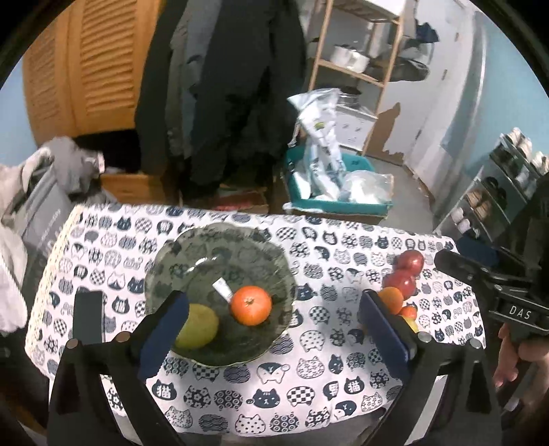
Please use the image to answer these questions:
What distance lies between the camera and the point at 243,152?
62.8 cm

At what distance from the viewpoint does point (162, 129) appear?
478 millimetres

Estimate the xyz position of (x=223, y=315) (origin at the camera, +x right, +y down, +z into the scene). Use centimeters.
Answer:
(-8.3, 13.9, 32.4)

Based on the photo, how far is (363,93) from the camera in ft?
2.74

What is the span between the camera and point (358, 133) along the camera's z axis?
0.72 meters

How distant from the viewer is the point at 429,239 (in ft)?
1.66

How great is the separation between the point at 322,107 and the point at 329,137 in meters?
0.12

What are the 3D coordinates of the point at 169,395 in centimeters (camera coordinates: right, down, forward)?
(-15.3, 24.1, 21.1)

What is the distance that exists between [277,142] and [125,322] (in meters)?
0.59

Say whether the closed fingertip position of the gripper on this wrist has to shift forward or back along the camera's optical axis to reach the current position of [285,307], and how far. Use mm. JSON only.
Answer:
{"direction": "forward", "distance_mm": 194}

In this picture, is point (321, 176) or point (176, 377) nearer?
point (176, 377)

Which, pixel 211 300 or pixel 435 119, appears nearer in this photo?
pixel 211 300

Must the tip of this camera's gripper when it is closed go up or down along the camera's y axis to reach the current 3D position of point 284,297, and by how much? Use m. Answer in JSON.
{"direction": "down", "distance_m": 0.074}

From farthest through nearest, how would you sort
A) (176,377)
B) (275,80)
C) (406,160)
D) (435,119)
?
(406,160)
(435,119)
(275,80)
(176,377)

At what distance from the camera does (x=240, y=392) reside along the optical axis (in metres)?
0.24

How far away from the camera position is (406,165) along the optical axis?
1687 mm

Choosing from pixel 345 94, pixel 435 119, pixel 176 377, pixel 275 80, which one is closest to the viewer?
pixel 176 377

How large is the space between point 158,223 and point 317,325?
0.37m

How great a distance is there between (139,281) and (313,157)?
0.54m

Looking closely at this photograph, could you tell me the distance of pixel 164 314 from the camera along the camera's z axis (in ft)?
0.26

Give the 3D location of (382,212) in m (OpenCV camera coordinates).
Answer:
(0.358, -0.063, 0.626)

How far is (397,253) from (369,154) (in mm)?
1508

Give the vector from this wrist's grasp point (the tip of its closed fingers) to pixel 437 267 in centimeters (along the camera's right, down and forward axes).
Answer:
(13.5, -0.5, 0.1)

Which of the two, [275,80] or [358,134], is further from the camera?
[358,134]

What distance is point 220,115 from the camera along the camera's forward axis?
17.30 inches

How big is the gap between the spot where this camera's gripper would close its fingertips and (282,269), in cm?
23.0

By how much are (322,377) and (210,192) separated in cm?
78.1
